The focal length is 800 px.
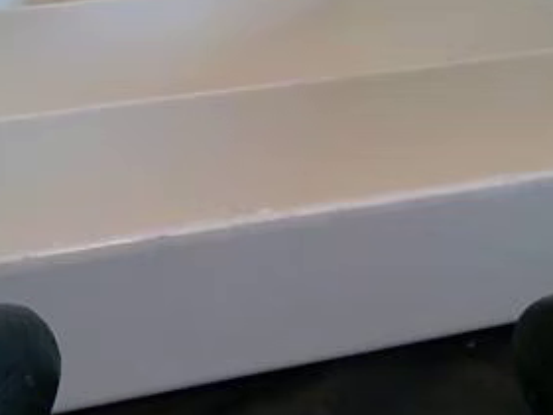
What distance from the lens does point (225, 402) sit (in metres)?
0.15

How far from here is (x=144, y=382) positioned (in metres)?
0.14

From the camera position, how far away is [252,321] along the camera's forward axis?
0.14 meters

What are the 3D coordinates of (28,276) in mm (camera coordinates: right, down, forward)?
(-36, 10, 114)

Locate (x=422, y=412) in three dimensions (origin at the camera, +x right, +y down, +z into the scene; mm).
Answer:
(27, 39, 150)

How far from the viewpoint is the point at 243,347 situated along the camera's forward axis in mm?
141

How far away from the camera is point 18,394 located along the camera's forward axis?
3.21 inches

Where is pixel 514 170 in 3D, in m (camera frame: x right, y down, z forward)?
(0.044, -0.007, 0.153)

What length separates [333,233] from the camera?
0.423 feet

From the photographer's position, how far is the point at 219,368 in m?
0.14

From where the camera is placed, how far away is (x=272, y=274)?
0.13 meters

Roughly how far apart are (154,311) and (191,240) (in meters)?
0.01

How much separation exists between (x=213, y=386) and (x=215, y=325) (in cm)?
2.1

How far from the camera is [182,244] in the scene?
0.397 ft
